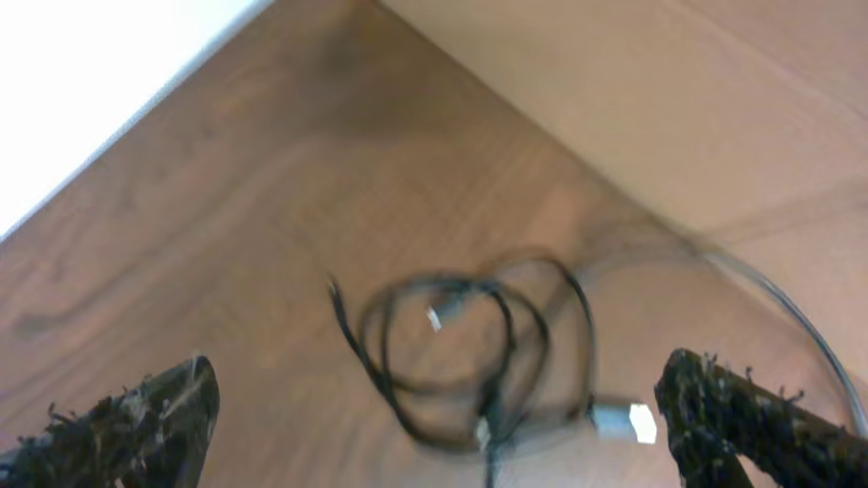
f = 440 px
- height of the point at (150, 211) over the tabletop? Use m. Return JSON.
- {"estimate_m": 0.000}
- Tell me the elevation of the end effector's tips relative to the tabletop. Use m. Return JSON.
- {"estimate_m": 0.233}
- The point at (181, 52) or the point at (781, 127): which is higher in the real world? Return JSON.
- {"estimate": "point at (781, 127)"}
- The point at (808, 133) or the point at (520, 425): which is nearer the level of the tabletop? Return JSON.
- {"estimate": "point at (520, 425)"}
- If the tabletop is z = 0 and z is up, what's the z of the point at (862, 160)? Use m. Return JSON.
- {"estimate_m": 0.145}
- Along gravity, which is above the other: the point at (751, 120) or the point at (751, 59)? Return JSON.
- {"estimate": "point at (751, 59)"}
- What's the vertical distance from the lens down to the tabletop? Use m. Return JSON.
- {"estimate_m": 0.333}
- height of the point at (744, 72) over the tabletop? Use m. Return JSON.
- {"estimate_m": 0.147}
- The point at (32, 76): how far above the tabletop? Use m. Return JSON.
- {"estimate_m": 0.081}
